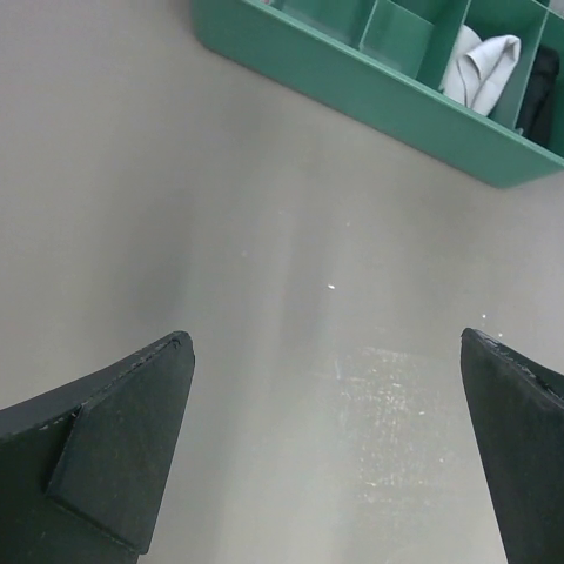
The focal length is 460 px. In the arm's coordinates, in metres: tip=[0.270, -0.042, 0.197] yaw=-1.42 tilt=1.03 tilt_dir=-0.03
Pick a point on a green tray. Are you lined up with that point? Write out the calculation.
Green tray: pixel (367, 58)
Spot straight below the gripper: (257, 343)
Gap right in the image: about 0.052 m
Gap up in the image: about 0.168 m
Image right, in the arm's axes = (cos(yaw), sin(yaw)) = (cos(-1.42), sin(-1.42)) = (0.150, -0.989)
Image up, in the arm's axes = (-sin(yaw), cos(yaw)) = (0.989, 0.150)
Move = gap right * image right + gap up * image up = 0.052 * (0.150, -0.989) + 0.168 * (0.989, 0.150) = (0.174, -0.026) m
Target = tip + move = (0.270, -0.042) + (0.174, -0.026) = (0.444, -0.068) m
Distance to move = sqrt(0.174^2 + (-0.026)^2) = 0.176 m
Lined up (within 0.02 m)? 0.176 >= 0.02, so no
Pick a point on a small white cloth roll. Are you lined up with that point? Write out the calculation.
Small white cloth roll: pixel (482, 65)
Spot straight below the gripper: (257, 343)
Gap right in the image: about 0.156 m
Gap up in the image: about 0.203 m
Image right, in the arm's axes = (cos(yaw), sin(yaw)) = (cos(-1.42), sin(-1.42)) = (0.150, -0.989)
Image up, in the arm's axes = (-sin(yaw), cos(yaw)) = (0.989, 0.150)
Move = gap right * image right + gap up * image up = 0.156 * (0.150, -0.989) + 0.203 * (0.989, 0.150) = (0.224, -0.124) m
Target = tip + move = (0.270, -0.042) + (0.224, -0.124) = (0.494, -0.166) m
Distance to move = sqrt(0.224^2 + (-0.124)^2) = 0.256 m
Lined up (within 0.02 m)? 0.256 >= 0.02, so no
